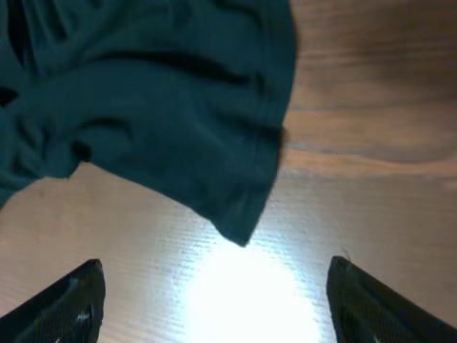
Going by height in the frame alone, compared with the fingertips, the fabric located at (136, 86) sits higher.
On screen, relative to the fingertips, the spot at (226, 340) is lower.
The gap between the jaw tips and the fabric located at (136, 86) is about 186 mm.
